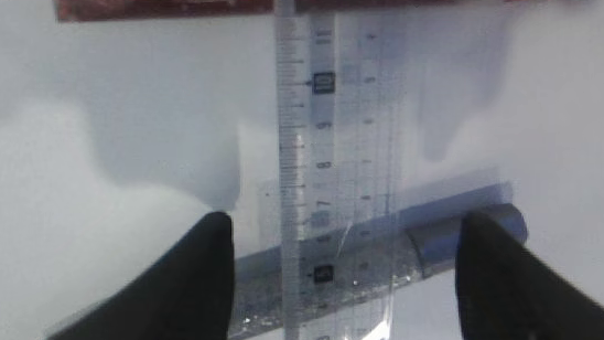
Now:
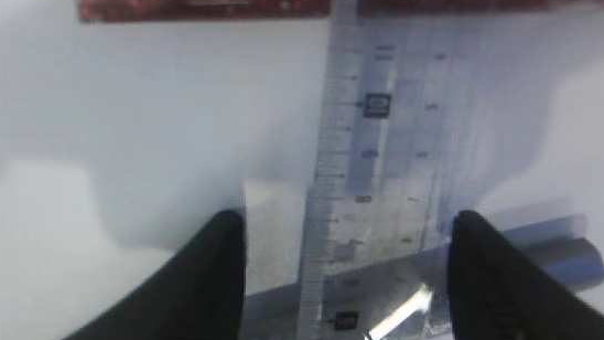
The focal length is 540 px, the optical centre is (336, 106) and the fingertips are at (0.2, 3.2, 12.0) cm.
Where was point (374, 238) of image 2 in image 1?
[338, 198]
